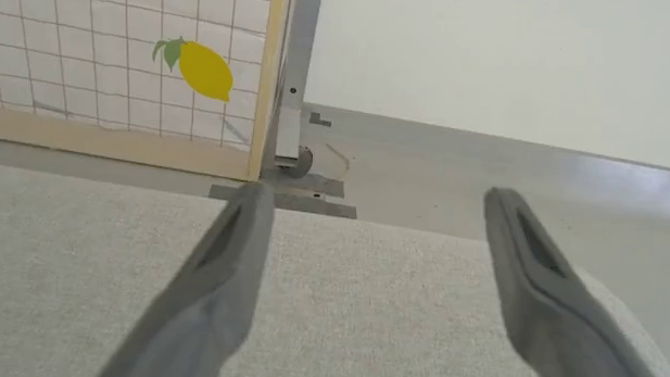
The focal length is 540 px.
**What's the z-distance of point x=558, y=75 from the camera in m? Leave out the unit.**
0.975

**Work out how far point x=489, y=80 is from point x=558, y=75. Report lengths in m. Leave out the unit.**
0.131

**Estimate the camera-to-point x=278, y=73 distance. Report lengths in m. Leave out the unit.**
0.879

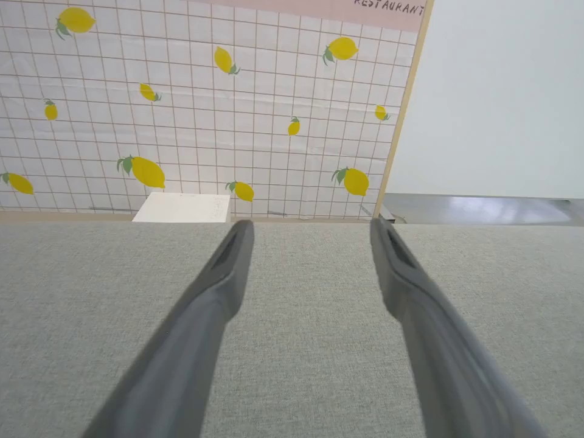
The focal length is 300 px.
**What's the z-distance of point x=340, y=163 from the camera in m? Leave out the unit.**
0.871

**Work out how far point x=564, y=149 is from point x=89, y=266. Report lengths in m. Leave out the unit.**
1.554

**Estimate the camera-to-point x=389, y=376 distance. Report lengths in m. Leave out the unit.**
0.216

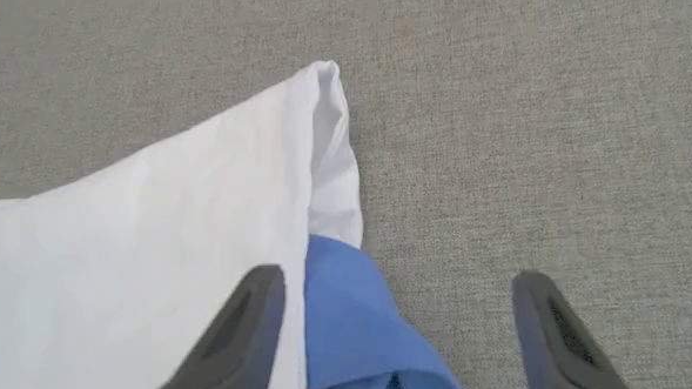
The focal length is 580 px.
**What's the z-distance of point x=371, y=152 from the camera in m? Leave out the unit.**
0.206

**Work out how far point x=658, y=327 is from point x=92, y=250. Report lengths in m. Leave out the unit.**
0.176

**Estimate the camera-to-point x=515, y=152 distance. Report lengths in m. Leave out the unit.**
0.188

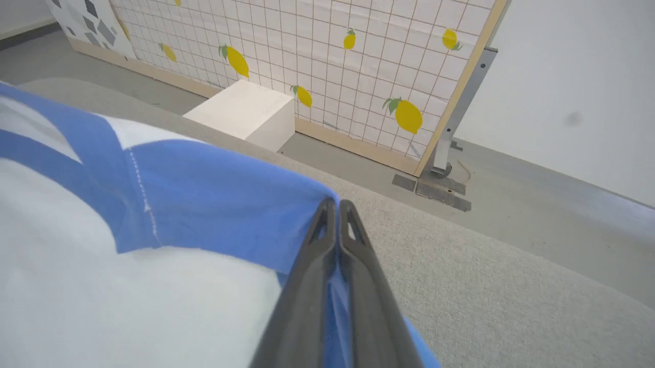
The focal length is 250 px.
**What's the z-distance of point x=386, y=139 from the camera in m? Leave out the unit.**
0.786

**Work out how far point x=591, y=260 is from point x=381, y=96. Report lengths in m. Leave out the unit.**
0.744

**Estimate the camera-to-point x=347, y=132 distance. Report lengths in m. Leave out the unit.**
0.840

